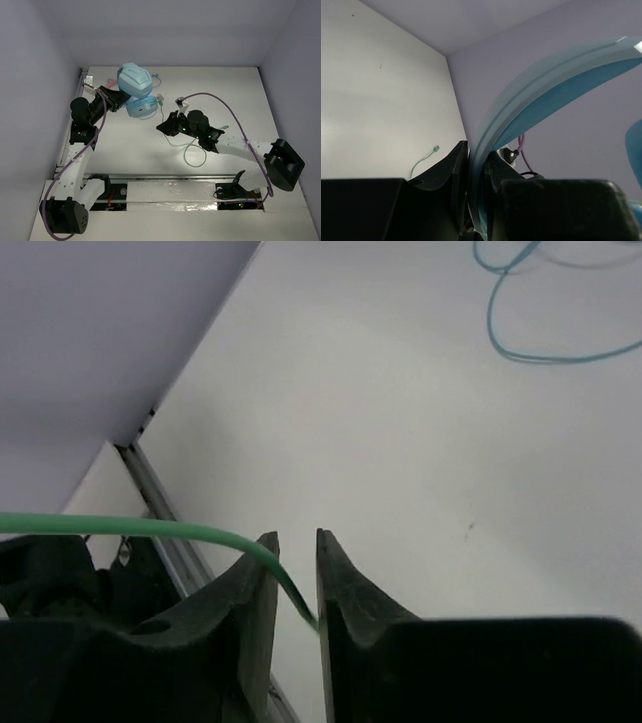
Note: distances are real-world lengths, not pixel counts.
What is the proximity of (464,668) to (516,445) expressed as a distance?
28.4 cm

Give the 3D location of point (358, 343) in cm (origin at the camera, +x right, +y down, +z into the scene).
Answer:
(3.3, -12.4, 40.1)

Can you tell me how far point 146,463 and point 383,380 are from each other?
1.164 ft

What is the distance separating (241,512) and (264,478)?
41 mm

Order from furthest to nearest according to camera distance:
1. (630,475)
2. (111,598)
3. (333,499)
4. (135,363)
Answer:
(135,363) → (111,598) → (333,499) → (630,475)

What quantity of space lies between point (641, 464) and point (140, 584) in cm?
42.3

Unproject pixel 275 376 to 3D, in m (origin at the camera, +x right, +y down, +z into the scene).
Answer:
(-0.048, -0.109, 0.462)

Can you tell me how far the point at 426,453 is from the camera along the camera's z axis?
1.074 ft

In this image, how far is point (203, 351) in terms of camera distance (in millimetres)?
569

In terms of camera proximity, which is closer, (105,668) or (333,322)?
(105,668)

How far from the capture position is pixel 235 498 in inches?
17.52

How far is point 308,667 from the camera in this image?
33.7cm

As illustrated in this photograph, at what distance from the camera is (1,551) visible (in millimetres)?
375

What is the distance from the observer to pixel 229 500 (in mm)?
452

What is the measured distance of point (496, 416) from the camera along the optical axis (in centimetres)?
30.2

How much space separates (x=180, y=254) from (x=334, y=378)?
0.309m

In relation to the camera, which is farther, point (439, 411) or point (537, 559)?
point (439, 411)

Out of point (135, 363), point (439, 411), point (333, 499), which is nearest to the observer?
point (439, 411)

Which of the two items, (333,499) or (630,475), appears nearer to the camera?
(630,475)

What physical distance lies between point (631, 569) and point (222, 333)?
0.481 meters

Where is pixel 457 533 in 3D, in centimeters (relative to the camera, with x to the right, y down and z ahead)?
(8.9, 3.4, 29.5)

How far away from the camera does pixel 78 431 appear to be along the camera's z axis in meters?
0.602

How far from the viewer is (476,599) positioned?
0.276 metres
